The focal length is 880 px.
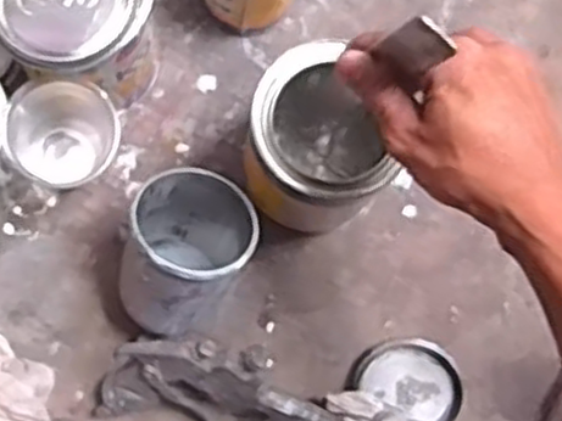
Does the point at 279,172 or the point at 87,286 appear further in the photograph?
the point at 87,286

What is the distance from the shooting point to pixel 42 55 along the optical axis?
566 millimetres

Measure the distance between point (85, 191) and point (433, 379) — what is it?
302mm

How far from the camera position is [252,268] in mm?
686

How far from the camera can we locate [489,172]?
415mm

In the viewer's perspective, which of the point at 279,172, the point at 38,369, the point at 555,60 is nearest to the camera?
the point at 279,172

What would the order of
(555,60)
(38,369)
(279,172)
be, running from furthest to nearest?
(555,60) → (38,369) → (279,172)

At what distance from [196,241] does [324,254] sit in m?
0.113

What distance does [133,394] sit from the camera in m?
0.624

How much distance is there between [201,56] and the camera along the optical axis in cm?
71.8

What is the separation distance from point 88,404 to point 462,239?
315mm

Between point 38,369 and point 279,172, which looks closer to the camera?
point 279,172

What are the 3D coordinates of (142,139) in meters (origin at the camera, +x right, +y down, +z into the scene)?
(-0.111, -0.057, 0.697)

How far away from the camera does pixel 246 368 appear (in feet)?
1.856

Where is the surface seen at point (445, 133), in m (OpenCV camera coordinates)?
(0.077, -0.037, 0.426)

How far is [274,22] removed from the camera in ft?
2.380

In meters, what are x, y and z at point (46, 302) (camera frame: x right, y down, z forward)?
(-0.181, 0.071, 0.673)

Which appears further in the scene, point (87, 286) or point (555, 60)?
point (555, 60)

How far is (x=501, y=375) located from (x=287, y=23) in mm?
325

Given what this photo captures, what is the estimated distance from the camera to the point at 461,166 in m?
0.422

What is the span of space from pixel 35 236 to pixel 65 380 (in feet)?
0.373

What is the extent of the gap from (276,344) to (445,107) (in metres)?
0.304

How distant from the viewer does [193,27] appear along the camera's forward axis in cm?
72.2
